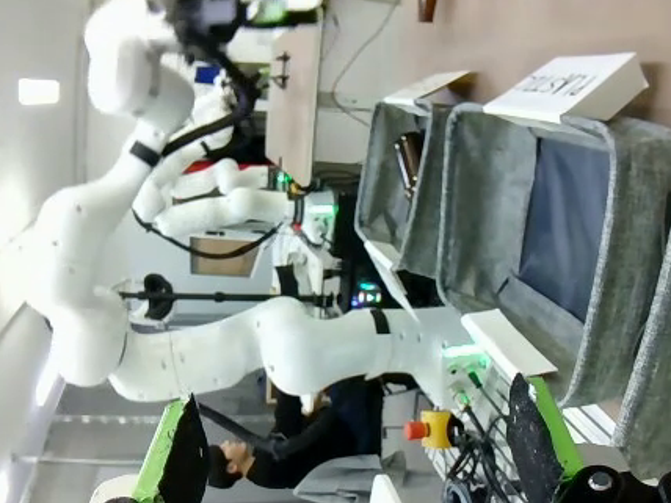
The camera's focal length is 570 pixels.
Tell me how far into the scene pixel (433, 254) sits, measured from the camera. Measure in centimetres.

The depth is 71.2cm.

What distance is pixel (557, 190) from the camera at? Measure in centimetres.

Its depth is about 56.6cm.

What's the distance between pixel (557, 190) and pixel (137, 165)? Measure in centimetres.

That's roughly 53.8cm.

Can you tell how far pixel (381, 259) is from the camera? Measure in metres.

It's about 0.807m away.

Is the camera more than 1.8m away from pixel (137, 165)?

No

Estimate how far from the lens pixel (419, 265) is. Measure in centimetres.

About 71.4cm.

